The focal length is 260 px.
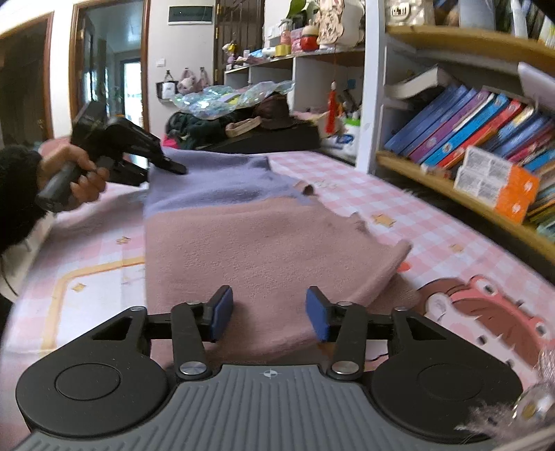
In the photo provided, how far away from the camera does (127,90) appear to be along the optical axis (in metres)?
2.505

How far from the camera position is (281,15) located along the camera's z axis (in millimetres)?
1064

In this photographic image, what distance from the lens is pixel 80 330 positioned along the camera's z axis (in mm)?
149

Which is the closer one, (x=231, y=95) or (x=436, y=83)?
(x=436, y=83)

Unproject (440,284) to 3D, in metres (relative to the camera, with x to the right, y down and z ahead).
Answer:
(0.169, 0.052, 0.210)

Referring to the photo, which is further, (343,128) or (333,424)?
(343,128)

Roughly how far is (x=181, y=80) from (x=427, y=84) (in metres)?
2.489

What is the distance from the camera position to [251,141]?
61.8 cm

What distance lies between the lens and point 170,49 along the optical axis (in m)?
1.977

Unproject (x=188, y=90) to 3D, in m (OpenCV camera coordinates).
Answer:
(-0.784, -1.396, 2.208)

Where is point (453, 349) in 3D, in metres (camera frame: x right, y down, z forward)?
(0.052, 0.033, 0.053)

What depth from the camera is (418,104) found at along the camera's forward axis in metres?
0.447

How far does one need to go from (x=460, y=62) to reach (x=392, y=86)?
180mm

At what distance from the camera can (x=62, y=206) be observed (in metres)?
0.241

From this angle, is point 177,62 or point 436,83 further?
point 177,62

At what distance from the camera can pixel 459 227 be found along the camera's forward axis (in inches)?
12.52

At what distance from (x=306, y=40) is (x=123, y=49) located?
2.921 metres

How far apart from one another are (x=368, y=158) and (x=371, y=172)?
0.034m

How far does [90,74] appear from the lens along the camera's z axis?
2.145 metres

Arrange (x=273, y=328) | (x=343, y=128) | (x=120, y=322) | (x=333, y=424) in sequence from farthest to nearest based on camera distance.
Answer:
(x=343, y=128) → (x=273, y=328) → (x=120, y=322) → (x=333, y=424)

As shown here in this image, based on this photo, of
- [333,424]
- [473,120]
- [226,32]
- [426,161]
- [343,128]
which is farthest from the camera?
[226,32]

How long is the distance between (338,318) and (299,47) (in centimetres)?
89.5
